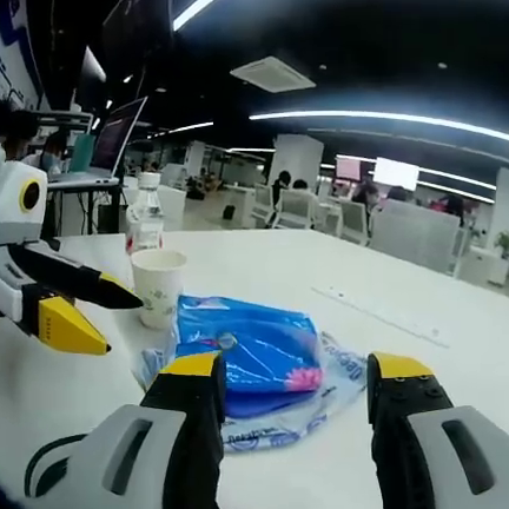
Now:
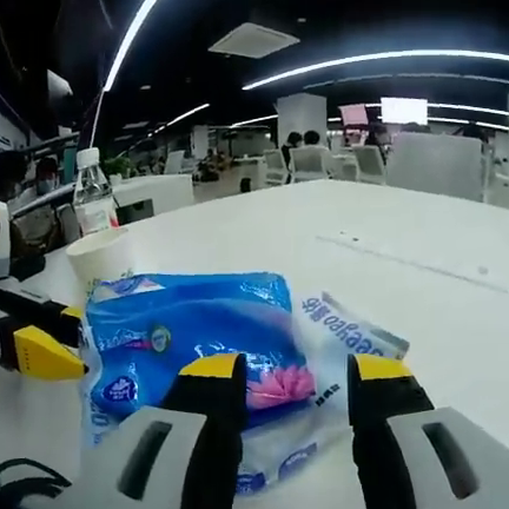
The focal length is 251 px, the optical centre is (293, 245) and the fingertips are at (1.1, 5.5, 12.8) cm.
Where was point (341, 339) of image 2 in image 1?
[337, 360]
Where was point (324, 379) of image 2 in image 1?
[326, 382]
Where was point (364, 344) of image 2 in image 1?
[352, 365]
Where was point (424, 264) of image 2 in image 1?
[391, 321]
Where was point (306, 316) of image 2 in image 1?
[321, 342]
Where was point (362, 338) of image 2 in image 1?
[350, 361]
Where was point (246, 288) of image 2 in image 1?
[291, 320]
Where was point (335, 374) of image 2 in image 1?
[334, 380]
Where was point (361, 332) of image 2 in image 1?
[350, 358]
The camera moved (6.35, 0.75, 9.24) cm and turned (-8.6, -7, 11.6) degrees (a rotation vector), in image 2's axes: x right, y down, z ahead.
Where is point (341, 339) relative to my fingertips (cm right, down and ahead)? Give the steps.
Same point in image 1: (337, 360)
Lens distortion: too large to triangulate
Depth by eye ≈ 15.9 cm
Right of the camera ≈ 3.2 cm
Down from the camera ≈ 6.4 cm
Offset = (right, down, depth) - fingertips = (3.2, 6.4, 15.9) - (1.1, 5.5, 12.8) = (2.1, 0.9, 3.1) cm
If I closed now, would that point be between the fingertips? no
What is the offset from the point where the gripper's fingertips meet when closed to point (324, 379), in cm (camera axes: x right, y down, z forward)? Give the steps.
Same point in image 1: (326, 382)
Lens distortion: too large to triangulate
Depth by eye ≈ 13.8 cm
Right of the camera ≈ 1.9 cm
Down from the camera ≈ 8.3 cm
Offset = (right, down, depth) - fingertips = (1.9, 8.3, 13.8) - (1.1, 5.5, 12.8) = (0.8, 2.8, 1.0) cm
If I closed now, would that point be between the fingertips? no
